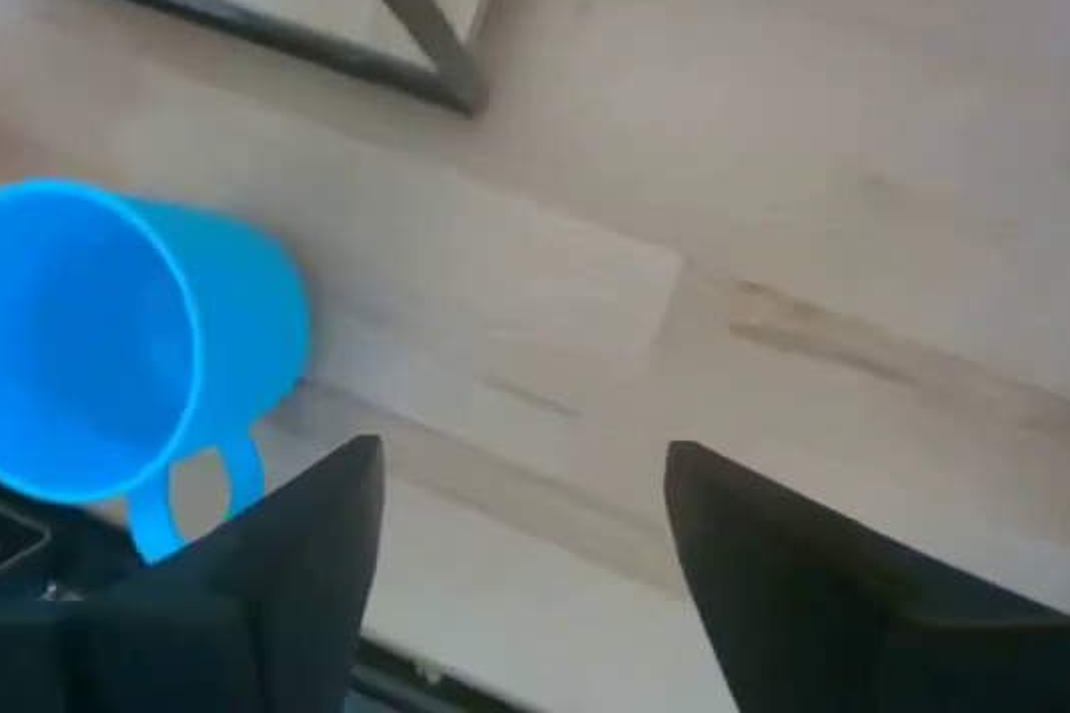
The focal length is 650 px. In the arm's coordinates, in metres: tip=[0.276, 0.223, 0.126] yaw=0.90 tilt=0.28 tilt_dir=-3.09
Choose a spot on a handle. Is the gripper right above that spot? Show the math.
Handle: pixel (149, 509)
Going straight down, the gripper lands at: (564, 346)
Gap right in the image: about -0.119 m
Gap up in the image: about -0.042 m
Image right, in the arm's axes = (cos(yaw), sin(yaw)) = (cos(0.90), sin(0.90)) = (0.622, 0.783)
Image up, in the arm's axes = (-sin(yaw), cos(yaw)) = (-0.783, 0.622)
Move = gap right * image right + gap up * image up = -0.119 * (0.622, 0.783) + (-0.042) * (-0.783, 0.622) = (-0.041, -0.119) m
Target = tip + move = (0.276, 0.223) + (-0.041, -0.119) = (0.235, 0.104) m
Length of the move = sqrt((-0.041)^2 + (-0.119)^2) = 0.126 m
Lined up (within 0.02 m)? 0.126 >= 0.02, so no
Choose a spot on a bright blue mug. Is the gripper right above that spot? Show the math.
Bright blue mug: pixel (109, 323)
Going straight down, the gripper lands at: (564, 346)
Gap right in the image: about -0.169 m
Gap up in the image: about 0.007 m
Image right, in the arm's axes = (cos(yaw), sin(yaw)) = (cos(0.90), sin(0.90)) = (0.622, 0.783)
Image up, in the arm's axes = (-sin(yaw), cos(yaw)) = (-0.783, 0.622)
Move = gap right * image right + gap up * image up = -0.169 * (0.622, 0.783) + 0.007 * (-0.783, 0.622) = (-0.111, -0.128) m
Target = tip + move = (0.276, 0.223) + (-0.111, -0.128) = (0.165, 0.095) m
Length of the move = sqrt((-0.111)^2 + (-0.128)^2) = 0.169 m
Lined up (within 0.02 m)? 0.169 >= 0.02, so no
